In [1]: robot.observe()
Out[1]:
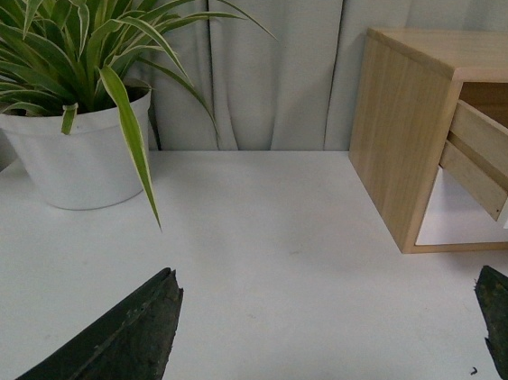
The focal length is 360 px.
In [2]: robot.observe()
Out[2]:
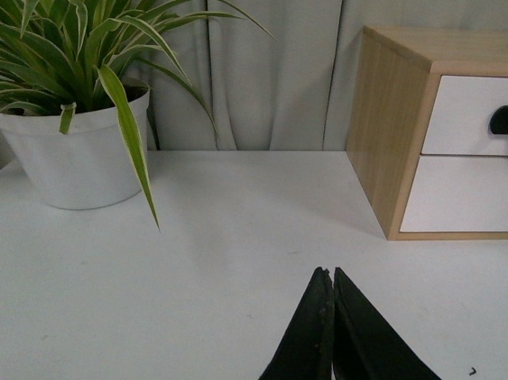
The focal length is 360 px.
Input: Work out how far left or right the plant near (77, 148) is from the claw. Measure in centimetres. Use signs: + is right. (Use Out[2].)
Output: -24.9
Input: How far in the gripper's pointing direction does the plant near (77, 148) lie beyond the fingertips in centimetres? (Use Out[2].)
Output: 30.8
